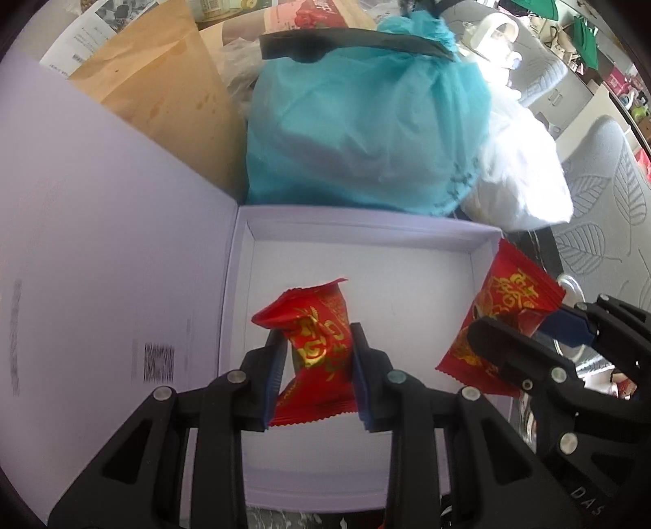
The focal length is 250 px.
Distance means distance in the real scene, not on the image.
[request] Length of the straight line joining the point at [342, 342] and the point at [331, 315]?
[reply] approximately 0.015 meters
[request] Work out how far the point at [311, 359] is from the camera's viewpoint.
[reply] approximately 0.093 meters
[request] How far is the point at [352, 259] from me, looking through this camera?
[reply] approximately 0.215 meters
